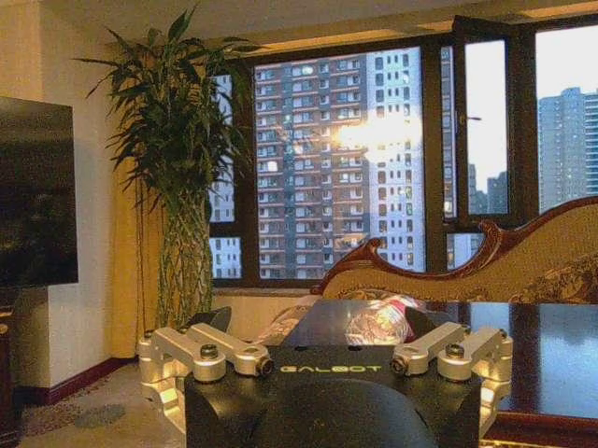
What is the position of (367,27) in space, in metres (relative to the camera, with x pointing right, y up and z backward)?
(0.393, 1.160, -2.125)

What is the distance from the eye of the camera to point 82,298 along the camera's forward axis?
2.02m

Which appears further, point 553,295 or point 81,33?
point 81,33

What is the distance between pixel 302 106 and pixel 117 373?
77.57 inches

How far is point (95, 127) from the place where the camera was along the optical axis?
205.5 cm

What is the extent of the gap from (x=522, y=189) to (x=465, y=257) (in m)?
0.50

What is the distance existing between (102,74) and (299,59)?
118.4cm

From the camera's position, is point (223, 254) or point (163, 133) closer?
point (163, 133)

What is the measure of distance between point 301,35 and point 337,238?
1235 millimetres

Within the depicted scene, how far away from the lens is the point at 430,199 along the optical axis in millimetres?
2238

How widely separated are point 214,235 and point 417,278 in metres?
1.41

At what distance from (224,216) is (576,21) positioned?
7.792 ft

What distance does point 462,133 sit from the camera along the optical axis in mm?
2113

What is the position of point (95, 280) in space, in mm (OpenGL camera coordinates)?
(-1164, -302, -2095)

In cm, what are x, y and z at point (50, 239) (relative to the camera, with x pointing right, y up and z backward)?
(-113.1, -5.4, -166.6)

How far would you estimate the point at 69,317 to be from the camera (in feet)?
6.38

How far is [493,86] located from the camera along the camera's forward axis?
2134 millimetres

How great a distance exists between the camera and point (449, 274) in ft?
5.28

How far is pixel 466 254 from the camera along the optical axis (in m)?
2.17

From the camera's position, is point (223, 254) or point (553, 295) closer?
point (553, 295)

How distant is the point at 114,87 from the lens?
186.2 centimetres
